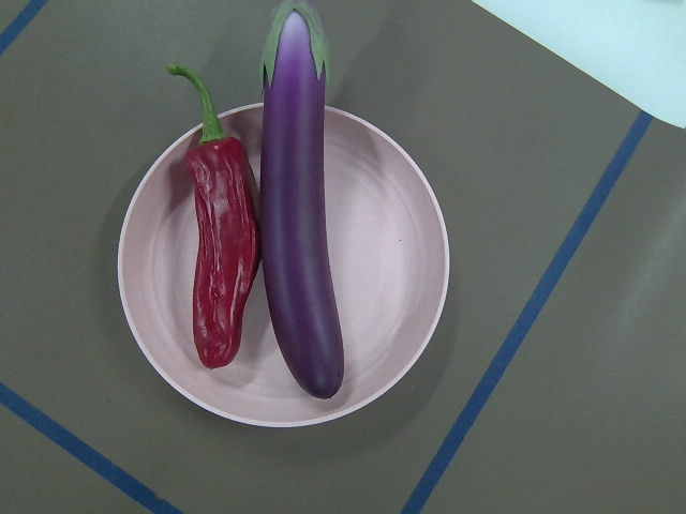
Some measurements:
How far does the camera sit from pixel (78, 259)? 321 mm
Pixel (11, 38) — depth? 342 mm
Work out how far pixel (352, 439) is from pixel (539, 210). 195 mm
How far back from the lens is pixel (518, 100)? 346 mm
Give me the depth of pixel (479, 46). 351 mm
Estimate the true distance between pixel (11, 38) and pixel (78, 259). 166 mm
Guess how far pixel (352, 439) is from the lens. 310 mm
